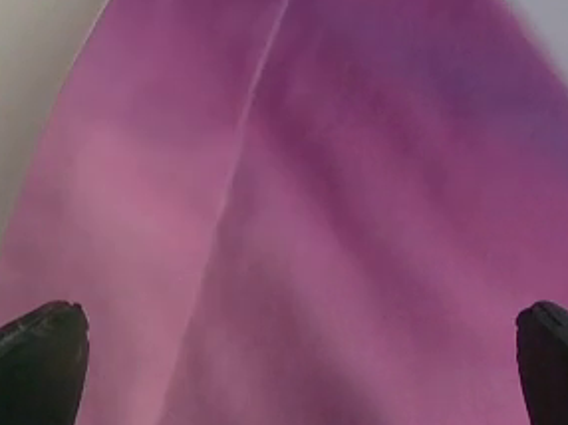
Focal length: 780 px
<question>Say the depth of the pillowcase at (348, 241).
a: 21.0cm
b: 10.7cm</question>
<answer>a: 21.0cm</answer>
<question>How far is the spot at pixel (134, 215) from where the picture was taken?
a: 48.0cm
b: 30.6cm
c: 19.6cm
d: 75.2cm</question>
<answer>c: 19.6cm</answer>
<question>If I'm looking through this camera, how far away is the spot at pixel (177, 284)?
a: 29.8cm
b: 19.5cm
c: 8.4cm
d: 12.8cm</question>
<answer>b: 19.5cm</answer>
<question>What's the camera depth reading for the spot at pixel (134, 406)?
a: 38.8cm
b: 81.3cm
c: 8.9cm
d: 18.5cm</question>
<answer>d: 18.5cm</answer>
